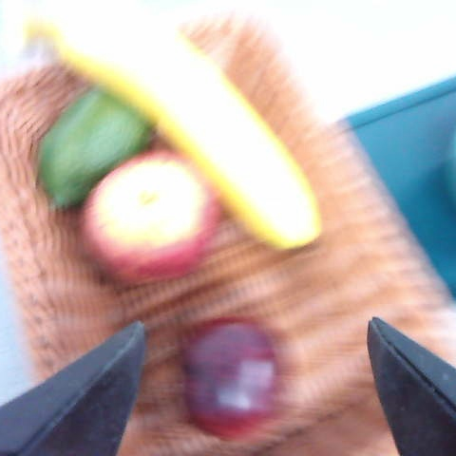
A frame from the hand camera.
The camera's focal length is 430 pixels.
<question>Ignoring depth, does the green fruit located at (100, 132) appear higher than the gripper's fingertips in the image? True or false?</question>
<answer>True.</answer>
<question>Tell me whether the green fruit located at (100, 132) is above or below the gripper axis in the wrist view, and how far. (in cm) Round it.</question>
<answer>A correction of 3 centimetres up.</answer>
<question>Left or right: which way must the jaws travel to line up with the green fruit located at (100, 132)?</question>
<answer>Left.</answer>
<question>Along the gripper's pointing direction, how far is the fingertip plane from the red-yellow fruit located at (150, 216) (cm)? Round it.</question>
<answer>11 centimetres or so.</answer>
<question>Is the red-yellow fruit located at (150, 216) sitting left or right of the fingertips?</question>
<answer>Left, that's it.</answer>
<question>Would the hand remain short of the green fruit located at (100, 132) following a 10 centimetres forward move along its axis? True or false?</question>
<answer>True.</answer>
